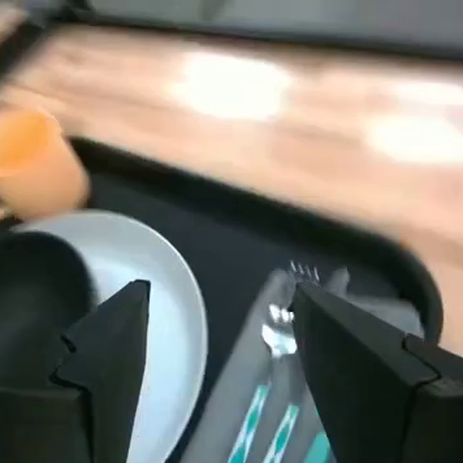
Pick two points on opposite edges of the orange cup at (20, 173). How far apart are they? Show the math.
True size ≈ 10.6 cm
Endpoints: (19, 108), (22, 218)
Apparent size = √((22 - 19)² + (218 - 108)²) = 110 px
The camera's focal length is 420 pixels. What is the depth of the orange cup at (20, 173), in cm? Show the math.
Depth = focal length · true size / apparent size = 420 · 10.6 / 110 = 40.5 cm
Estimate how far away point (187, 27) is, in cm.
58.3
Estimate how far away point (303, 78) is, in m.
0.485
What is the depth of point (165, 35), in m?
0.607
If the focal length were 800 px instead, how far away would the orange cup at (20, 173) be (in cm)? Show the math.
Depth = focal length · true size / apparent size = 800 · 10.6 / 110 = 77.1 cm
